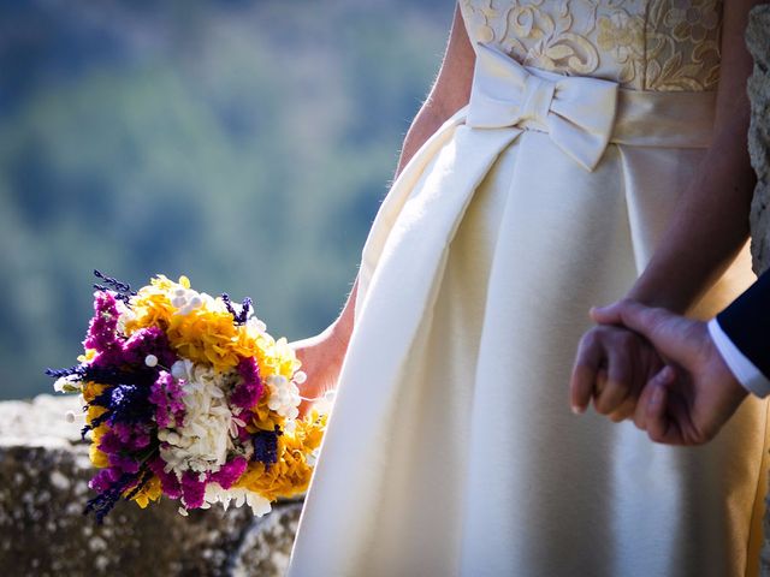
Estimate the actual length of the fabric bow. Answer: About 0.15 m, I think.
Exceeds 0.6 m in width: the bridal bouquet? Return a boolean. Answer: false
What's the range from the camera to the satin skirt? Answer: Close to 1.67 m.
